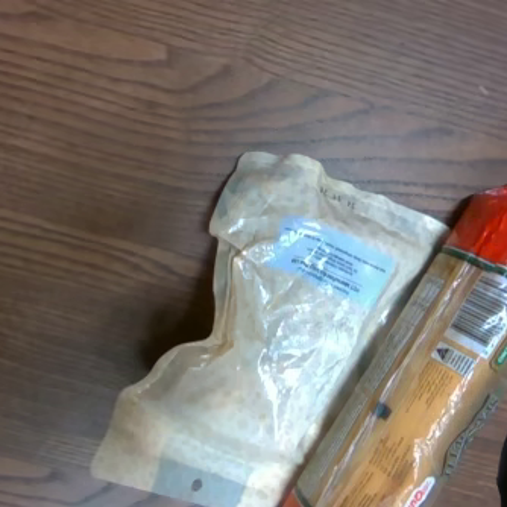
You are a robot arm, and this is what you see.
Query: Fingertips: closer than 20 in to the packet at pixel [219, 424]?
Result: yes
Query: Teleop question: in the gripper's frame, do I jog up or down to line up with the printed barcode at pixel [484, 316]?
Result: down
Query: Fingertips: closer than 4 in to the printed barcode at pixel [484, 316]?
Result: no
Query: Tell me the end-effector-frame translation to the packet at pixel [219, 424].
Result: 0.3 in left, 5.3 in down, 6.0 in forward
